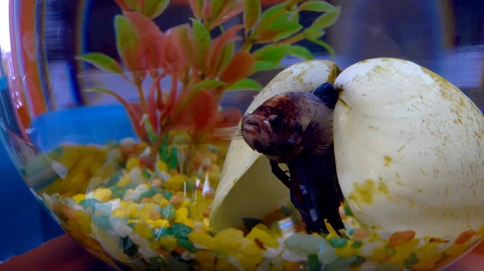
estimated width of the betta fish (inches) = 0.7
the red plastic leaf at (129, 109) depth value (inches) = 6.4
